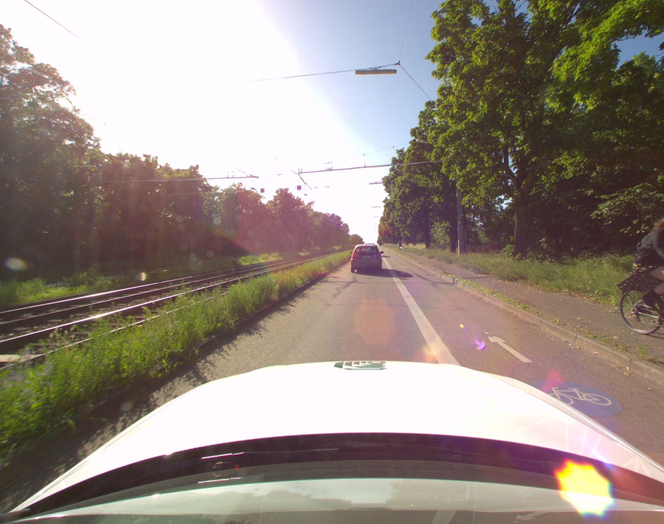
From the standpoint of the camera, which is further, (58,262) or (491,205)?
(491,205)

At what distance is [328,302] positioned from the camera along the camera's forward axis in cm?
839

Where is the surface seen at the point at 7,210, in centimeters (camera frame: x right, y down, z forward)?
(-2033, -329, 2149)

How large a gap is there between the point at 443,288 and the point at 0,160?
28246 millimetres

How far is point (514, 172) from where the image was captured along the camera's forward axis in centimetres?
1296

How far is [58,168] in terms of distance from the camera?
20648mm

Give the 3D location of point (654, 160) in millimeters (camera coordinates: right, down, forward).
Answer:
(11797, -3633, 10418)

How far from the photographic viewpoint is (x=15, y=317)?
889 centimetres

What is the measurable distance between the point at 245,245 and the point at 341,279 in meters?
51.9

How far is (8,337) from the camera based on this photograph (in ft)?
22.2

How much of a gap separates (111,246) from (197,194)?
996cm

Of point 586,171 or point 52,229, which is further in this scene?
point 52,229

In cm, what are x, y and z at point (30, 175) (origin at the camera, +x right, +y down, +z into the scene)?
(-1730, -502, 1942)

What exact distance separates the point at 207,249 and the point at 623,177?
161ft

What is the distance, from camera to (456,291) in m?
9.80

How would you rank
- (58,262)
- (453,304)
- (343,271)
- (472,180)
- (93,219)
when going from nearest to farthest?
(453,304) < (472,180) < (343,271) < (58,262) < (93,219)

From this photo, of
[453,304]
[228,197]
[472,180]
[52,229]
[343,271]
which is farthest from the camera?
[228,197]

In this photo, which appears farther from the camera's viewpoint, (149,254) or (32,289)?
(149,254)

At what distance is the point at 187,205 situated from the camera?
3079 centimetres

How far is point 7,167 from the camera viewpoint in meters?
20.6

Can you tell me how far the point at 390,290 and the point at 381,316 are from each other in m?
3.85

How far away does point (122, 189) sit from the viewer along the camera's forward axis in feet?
91.6

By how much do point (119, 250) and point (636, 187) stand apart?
39860 millimetres
